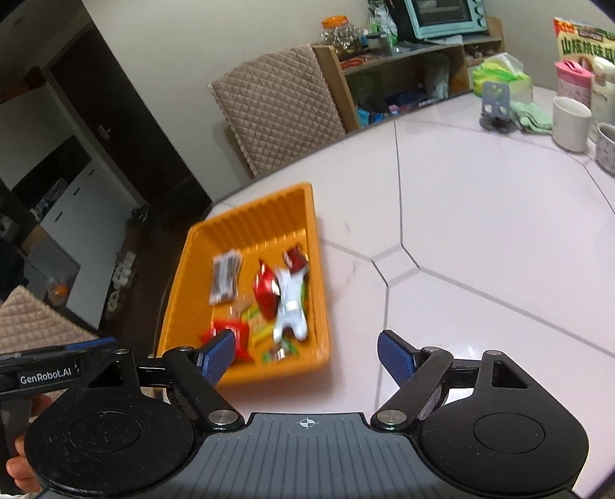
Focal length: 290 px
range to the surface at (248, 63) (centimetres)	89.6
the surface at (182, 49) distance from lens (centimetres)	90.4
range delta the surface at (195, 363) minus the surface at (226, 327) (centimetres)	-25.5
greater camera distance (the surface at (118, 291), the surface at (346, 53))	surface at (118, 291)
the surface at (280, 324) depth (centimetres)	32.0
